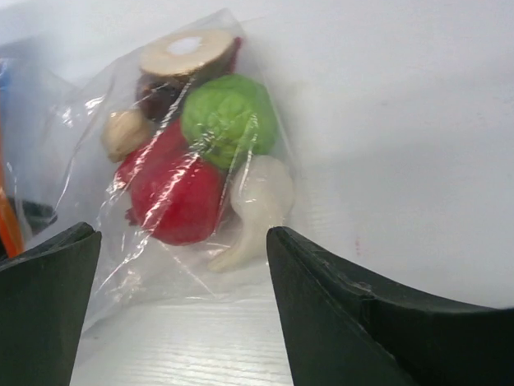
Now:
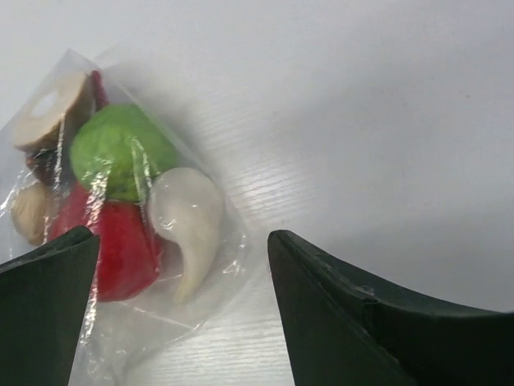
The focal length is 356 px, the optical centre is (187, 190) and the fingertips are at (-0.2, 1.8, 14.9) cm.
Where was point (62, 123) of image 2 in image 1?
[198, 71]
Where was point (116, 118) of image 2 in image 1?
[244, 89]
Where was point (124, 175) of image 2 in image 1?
[226, 141]
